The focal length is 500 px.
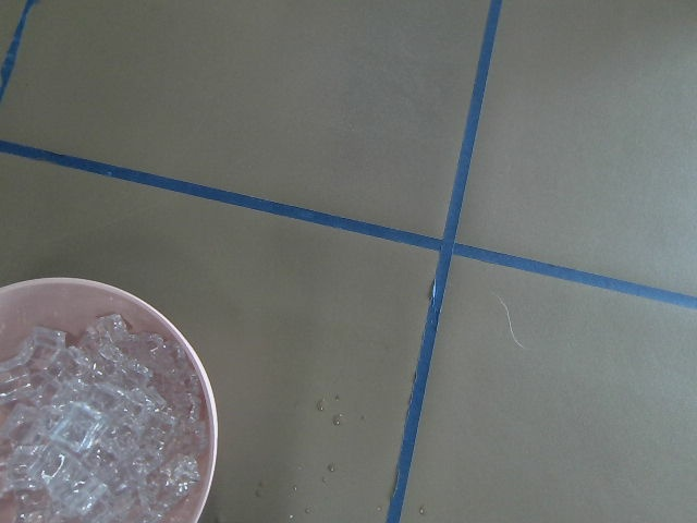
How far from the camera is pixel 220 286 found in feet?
1.345

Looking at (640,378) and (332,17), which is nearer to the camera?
(640,378)

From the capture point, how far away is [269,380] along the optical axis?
400 mm

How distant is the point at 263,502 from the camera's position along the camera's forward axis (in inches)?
15.19

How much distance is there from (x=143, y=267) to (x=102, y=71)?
0.177 meters

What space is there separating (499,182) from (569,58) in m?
0.135

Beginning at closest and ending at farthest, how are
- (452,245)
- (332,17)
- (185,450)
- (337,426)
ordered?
(185,450), (337,426), (452,245), (332,17)

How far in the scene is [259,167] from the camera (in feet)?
1.398

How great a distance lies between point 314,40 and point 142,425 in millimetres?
343

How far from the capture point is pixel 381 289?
414 millimetres

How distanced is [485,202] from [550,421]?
0.186m

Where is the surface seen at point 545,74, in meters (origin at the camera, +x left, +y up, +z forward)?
(-0.174, 0.165, 0.448)

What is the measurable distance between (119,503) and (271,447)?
110 millimetres

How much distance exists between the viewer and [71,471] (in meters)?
0.342

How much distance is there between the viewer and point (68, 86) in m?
0.431

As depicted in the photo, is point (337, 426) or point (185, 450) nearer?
point (185, 450)

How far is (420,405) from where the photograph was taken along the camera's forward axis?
0.401 meters

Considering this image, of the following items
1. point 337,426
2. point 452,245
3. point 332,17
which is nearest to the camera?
point 337,426

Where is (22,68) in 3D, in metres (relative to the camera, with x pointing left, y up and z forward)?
(0.282, 0.165, 0.432)

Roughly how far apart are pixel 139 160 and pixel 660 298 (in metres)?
0.452

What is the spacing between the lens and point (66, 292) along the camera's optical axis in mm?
330

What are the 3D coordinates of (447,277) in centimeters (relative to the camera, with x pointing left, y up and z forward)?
(-8.1, -1.4, 41.8)

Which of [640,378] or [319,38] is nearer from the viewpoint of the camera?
[640,378]
